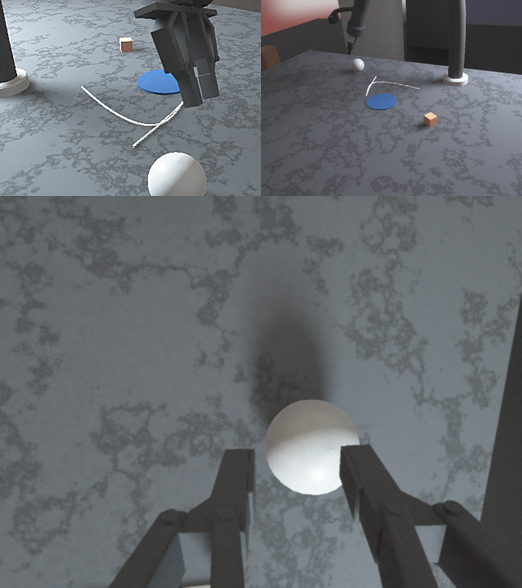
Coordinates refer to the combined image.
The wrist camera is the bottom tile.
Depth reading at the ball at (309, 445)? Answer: Depth: 0.181 m.
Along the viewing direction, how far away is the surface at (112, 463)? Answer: Its depth is about 0.209 m.
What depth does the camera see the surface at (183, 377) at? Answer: 0.220 m, roughly.
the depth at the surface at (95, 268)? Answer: Somewhere near 0.209 m.
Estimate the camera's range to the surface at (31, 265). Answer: Close to 0.201 m.
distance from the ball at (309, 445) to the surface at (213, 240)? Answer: About 0.148 m apart.
